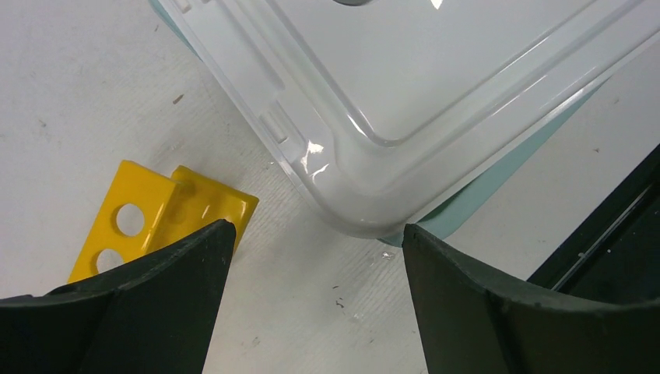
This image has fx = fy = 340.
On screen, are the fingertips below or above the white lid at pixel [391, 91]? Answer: Below
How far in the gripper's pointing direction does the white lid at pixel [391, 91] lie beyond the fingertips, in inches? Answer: 2.0 inches
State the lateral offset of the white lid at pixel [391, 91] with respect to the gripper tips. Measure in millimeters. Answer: Right: 33 millimeters
